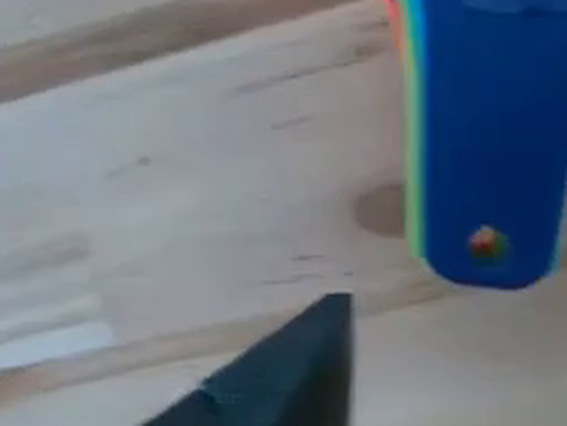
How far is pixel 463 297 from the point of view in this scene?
0.224m

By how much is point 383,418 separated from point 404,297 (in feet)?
0.132

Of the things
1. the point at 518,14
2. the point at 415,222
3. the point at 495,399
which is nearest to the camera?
the point at 518,14

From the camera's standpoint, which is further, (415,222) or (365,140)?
(365,140)

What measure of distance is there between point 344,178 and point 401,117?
0.026 m

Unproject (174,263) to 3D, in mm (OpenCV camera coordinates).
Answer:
(-34, 16, 254)

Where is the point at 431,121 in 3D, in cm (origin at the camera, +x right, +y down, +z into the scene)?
(3.2, -2.0, 15.7)

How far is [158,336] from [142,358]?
1.0 cm

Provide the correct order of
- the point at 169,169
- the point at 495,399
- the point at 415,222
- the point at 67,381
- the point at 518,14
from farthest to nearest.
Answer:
1. the point at 67,381
2. the point at 169,169
3. the point at 495,399
4. the point at 415,222
5. the point at 518,14

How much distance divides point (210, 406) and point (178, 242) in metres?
0.183

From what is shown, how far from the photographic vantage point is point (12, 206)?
0.271m

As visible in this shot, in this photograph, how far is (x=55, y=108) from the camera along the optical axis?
10.31 inches

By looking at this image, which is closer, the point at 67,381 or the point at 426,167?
the point at 426,167

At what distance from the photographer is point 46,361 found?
0.273 metres

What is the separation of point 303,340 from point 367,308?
14.9cm

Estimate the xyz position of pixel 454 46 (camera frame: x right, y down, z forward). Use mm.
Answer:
(36, -35, 151)

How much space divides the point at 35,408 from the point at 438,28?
7.94 inches

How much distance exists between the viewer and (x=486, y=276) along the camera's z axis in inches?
6.50

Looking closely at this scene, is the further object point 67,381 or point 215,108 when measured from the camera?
point 67,381

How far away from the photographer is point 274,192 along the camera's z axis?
0.240 m

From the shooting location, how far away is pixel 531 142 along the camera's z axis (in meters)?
0.151

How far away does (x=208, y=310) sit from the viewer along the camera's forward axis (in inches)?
9.92

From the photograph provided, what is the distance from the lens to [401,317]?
231mm
